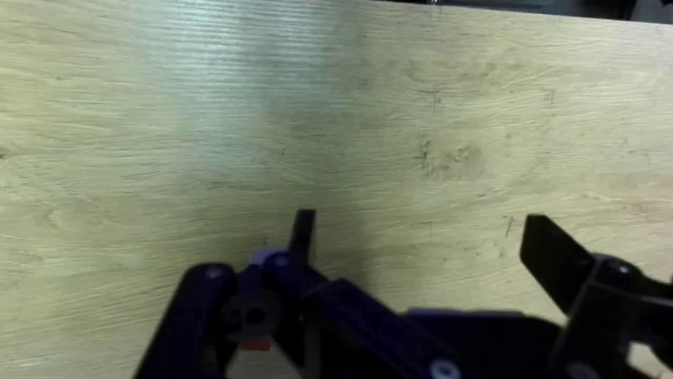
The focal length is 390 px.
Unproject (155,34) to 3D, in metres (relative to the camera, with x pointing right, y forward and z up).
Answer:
(-0.135, 0.284, 0.115)

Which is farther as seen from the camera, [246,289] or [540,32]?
[540,32]

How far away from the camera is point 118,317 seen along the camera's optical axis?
11.82 inches

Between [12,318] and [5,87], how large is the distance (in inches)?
6.51

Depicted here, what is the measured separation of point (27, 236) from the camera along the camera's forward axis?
27.8 centimetres

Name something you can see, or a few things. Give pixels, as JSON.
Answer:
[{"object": "orange block", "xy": [256, 344]}]

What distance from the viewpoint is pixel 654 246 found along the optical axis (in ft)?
1.429

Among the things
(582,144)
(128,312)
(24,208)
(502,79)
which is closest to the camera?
(24,208)

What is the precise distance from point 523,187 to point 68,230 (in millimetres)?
395

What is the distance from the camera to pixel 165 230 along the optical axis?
11.88 inches

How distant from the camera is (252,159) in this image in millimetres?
312

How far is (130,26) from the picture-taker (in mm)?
279

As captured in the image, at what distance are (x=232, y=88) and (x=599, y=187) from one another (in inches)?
14.92

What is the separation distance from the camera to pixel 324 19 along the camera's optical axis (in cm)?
31.3

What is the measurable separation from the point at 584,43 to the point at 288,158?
0.310 meters

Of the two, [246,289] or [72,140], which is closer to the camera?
[246,289]

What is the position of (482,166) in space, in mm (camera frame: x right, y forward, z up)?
(136, 367, 23)

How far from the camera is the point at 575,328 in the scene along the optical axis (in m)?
0.082
